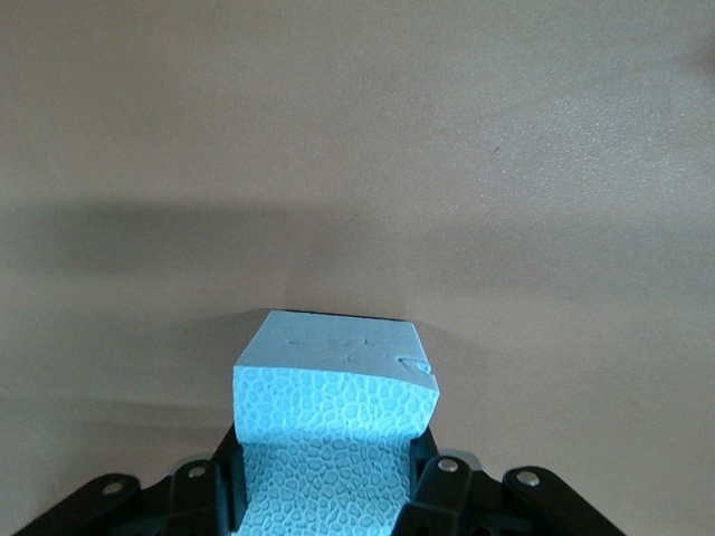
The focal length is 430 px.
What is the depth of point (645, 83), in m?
0.17
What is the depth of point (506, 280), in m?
0.18
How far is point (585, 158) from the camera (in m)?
0.17
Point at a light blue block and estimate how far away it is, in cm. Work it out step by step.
Position in the image: (336, 391)
Edge pixels: (236, 423), (427, 423)
Apparent span = 427 - 236 = 191 px
True span ≈ 5.6 cm
Distance = focal length × true span / apparent span = 430 × 5.6 / 191 = 12.6 cm
